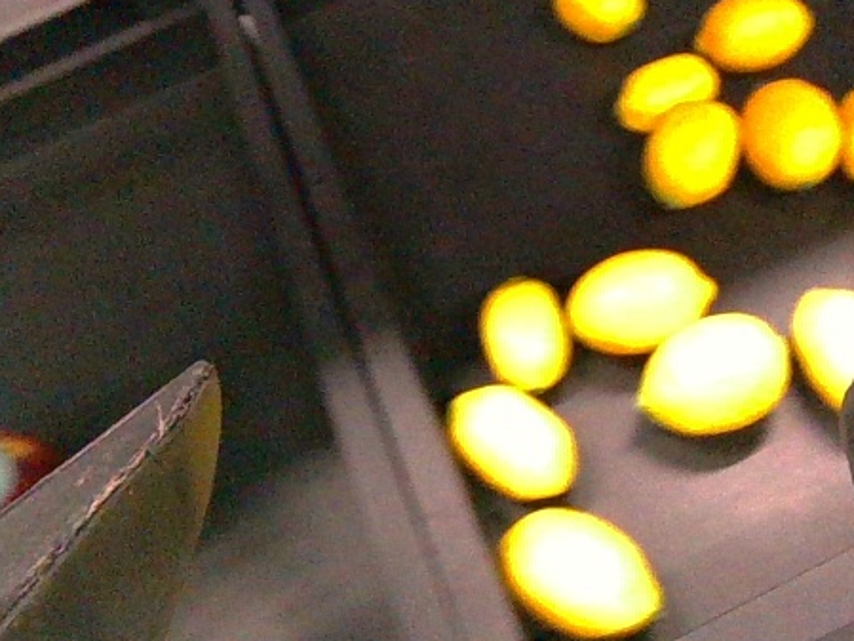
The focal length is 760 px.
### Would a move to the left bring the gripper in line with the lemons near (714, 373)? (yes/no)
no

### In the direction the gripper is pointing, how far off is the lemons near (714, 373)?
roughly 24.9 cm

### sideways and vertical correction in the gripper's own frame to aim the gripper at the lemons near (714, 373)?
12.9 cm to the right, 21.4 cm down

